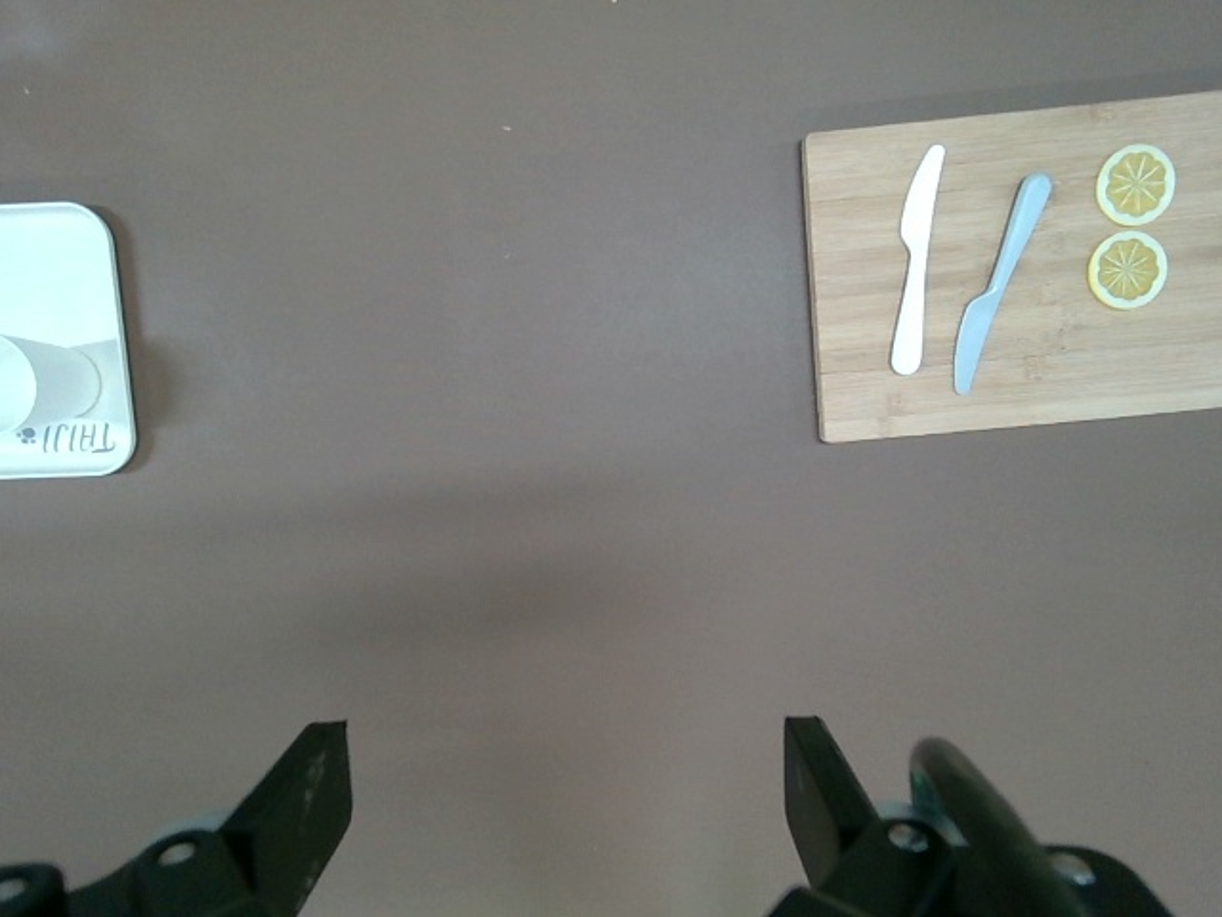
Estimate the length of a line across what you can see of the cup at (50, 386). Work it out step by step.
Actual size: about 6.2 cm
Edges: (50, 344), (50, 423)
Size in the image = 423 - 344 = 79 px
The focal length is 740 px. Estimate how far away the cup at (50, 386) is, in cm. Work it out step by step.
Depth = focal length * actual size / size in the image = 740 * 6.2 / 79 = 58.1 cm
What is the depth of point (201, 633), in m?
0.641
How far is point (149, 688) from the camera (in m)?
0.649
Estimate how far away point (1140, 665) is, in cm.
61.9
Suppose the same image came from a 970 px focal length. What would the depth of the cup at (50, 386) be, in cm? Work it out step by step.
Depth = focal length * actual size / size in the image = 970 * 6.2 / 79 = 76.1 cm
